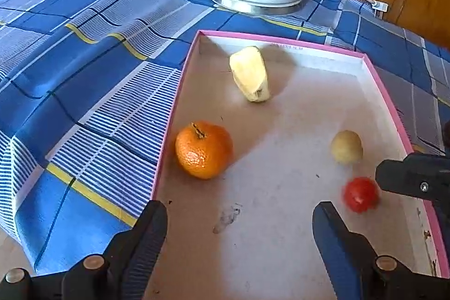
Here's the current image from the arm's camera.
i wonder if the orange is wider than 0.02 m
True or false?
true
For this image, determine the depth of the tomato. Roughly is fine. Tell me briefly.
Close to 0.18 m.
